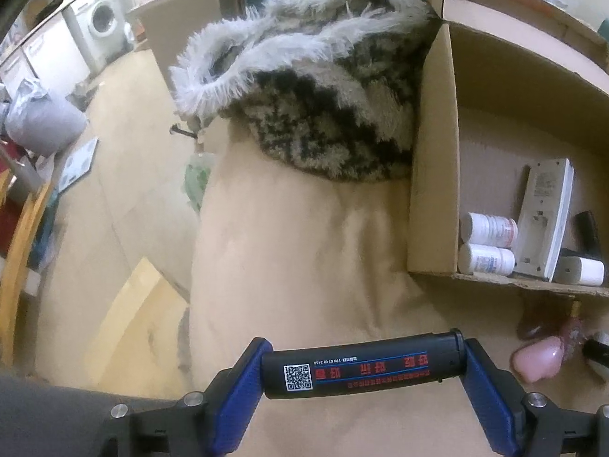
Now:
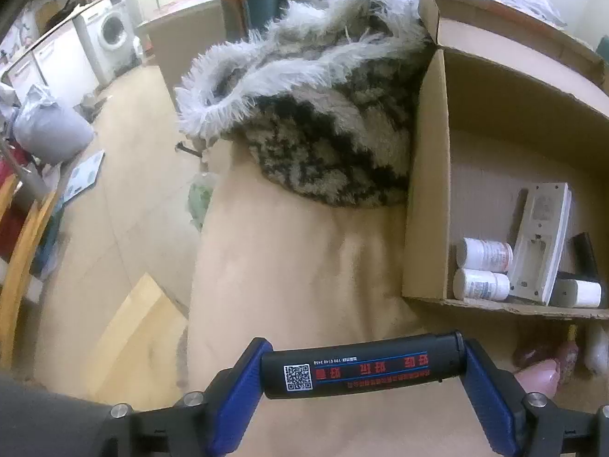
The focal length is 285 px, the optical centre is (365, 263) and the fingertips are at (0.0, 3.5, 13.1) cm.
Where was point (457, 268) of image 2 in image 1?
[462, 242]
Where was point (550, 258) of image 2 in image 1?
[552, 235]
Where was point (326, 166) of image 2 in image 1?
[328, 140]
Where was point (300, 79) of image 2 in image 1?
[301, 54]
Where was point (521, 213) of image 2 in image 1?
[524, 190]
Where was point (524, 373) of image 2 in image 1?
[528, 349]
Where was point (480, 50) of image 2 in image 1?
[485, 26]
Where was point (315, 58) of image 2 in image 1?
[315, 33]
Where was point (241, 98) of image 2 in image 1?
[239, 74]
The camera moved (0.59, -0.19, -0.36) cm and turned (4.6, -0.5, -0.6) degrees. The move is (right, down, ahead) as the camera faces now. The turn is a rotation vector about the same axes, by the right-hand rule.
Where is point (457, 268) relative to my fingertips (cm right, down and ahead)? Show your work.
In image 1: (462, 242)
Lens distortion: small
Without the rotation = (462, 242) rotated by (-4.6, 0.5, 0.6) degrees = (465, 266)
Parallax in x = 465 - 457 = 8 px, too small to triangulate
Depth by eye: about 25.1 cm
Right of the camera: about 8.5 cm
Down from the camera: about 0.4 cm
Offset = (right, down, depth) - fingertips = (8.5, 0.4, 25.1) - (0.0, 3.5, 13.1) = (8.5, -3.1, 12.0) cm
Between the fingers? no
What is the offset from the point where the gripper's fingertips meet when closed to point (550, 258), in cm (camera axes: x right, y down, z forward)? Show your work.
In image 1: (552, 235)
Lens distortion: too large to triangulate
Depth by eye: about 22.0 cm
Right of the camera: about 16.9 cm
Down from the camera: about -0.4 cm
Offset = (right, down, depth) - fingertips = (16.9, -0.4, 22.0) - (0.0, 3.5, 13.1) = (16.9, -3.9, 8.9) cm
Between the fingers? no
